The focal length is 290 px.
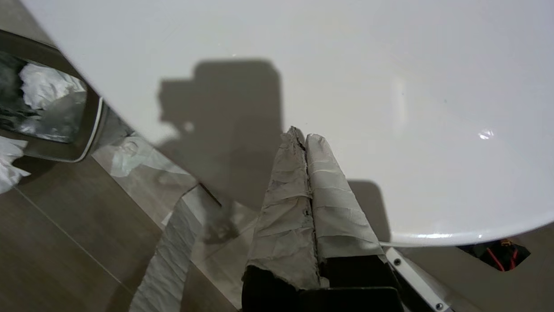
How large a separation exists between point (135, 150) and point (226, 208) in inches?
11.96

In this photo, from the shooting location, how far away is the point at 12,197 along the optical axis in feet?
1.602

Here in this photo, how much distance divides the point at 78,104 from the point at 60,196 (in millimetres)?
197

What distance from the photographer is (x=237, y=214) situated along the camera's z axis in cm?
88.7

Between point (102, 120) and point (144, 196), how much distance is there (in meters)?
0.391

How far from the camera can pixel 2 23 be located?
69.8cm

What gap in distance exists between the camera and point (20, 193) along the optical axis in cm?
50.8

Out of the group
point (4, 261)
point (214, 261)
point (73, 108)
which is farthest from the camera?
point (214, 261)

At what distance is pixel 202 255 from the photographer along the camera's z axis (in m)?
0.907

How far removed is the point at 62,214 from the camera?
56.2 centimetres

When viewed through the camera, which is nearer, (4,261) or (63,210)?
(4,261)

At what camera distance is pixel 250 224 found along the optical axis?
2.960 feet

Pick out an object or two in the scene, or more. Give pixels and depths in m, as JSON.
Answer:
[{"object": "waste bin", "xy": [85, 145], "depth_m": 0.491}]

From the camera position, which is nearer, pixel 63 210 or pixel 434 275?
pixel 434 275

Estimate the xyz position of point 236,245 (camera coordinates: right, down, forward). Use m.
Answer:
(-0.127, 0.284, 0.913)

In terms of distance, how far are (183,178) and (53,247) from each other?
0.375 m

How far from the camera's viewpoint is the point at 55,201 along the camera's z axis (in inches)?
22.29

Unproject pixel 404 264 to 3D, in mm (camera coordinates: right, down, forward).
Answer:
(191, 163, 432)
